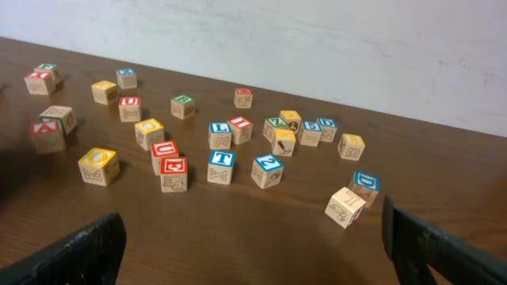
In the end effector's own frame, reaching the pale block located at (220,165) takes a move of 3.8 cm left, 8.4 cm down and 19.8 cm forward.
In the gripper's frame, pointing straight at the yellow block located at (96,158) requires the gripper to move down.
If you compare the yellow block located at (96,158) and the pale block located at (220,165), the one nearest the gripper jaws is the pale block.
